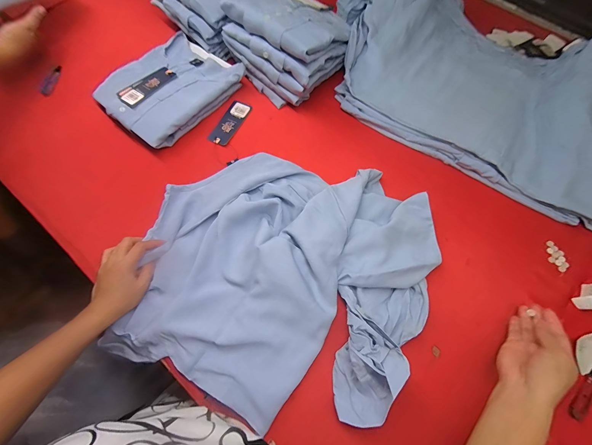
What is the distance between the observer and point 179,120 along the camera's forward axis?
1.749 feet

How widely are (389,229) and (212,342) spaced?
1.081ft

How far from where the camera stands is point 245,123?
58.6cm

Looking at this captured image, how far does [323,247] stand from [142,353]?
0.33 metres

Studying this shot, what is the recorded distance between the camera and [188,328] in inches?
15.85

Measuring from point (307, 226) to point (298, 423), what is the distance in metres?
0.28

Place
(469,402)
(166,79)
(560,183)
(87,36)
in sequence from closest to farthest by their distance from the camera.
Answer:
(469,402), (560,183), (166,79), (87,36)

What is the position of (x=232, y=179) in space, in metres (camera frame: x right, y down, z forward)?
(-0.120, -0.083, 0.517)

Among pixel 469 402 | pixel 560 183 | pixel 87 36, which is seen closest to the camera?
pixel 469 402

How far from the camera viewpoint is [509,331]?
1.361 ft

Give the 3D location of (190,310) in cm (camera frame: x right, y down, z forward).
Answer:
(-16.0, 13.3, 40.8)

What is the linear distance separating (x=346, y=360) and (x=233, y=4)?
0.65 meters

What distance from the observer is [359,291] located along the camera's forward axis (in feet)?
1.43

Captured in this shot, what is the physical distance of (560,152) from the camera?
0.51 meters

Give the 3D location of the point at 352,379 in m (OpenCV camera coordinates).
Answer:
(0.082, 0.225, 0.390)

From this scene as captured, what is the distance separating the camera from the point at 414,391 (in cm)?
40.4

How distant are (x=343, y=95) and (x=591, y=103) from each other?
0.47 m

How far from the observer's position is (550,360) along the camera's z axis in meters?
0.34

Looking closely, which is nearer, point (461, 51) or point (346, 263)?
point (346, 263)

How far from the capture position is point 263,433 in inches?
14.59

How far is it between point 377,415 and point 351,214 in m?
0.29

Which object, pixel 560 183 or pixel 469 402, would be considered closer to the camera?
pixel 469 402

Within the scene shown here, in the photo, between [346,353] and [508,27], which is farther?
[508,27]
